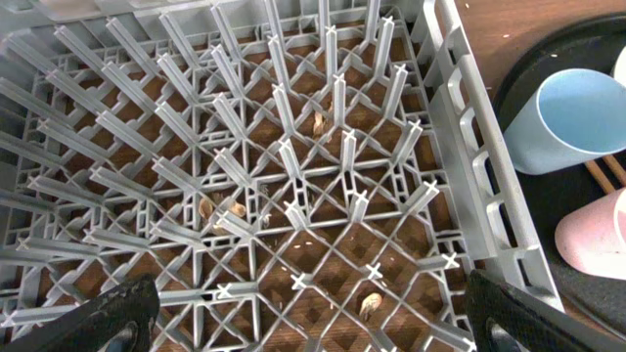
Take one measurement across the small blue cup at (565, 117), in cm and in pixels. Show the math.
Real size ≈ 7.5 cm
Opposite edges: (553, 74), (579, 162)
Size in the image = √((579 - 553)² + (162 - 74)²) = 92 px
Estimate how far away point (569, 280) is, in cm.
29.1
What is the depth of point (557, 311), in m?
0.07
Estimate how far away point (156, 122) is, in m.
0.37
